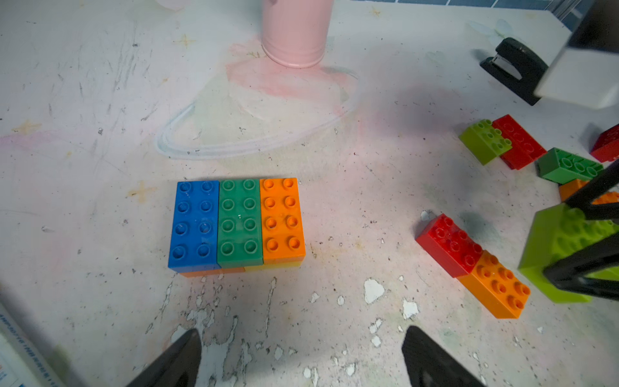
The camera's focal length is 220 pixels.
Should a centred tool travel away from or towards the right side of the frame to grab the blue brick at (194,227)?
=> away from
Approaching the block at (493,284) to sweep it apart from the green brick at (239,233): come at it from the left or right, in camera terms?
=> left
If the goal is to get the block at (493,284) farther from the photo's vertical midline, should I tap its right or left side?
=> left
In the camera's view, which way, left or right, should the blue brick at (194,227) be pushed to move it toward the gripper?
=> right
